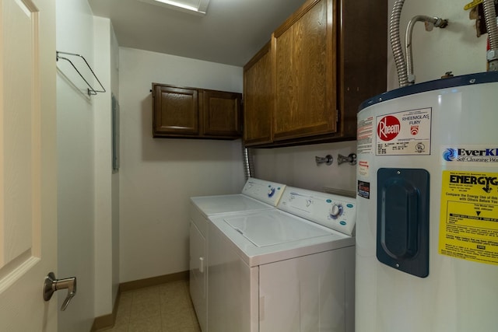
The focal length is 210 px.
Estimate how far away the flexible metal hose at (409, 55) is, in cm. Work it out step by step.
Edge pixels: (446, 19), (409, 82)
True size ≈ 29.3 cm
Size in pixels = sqrt((446 - 409)^2 + (82 - 19)^2) = 73 px
Depth = focal length * true size / size in pixels = 210 * 29.3 / 73 = 84.3 cm
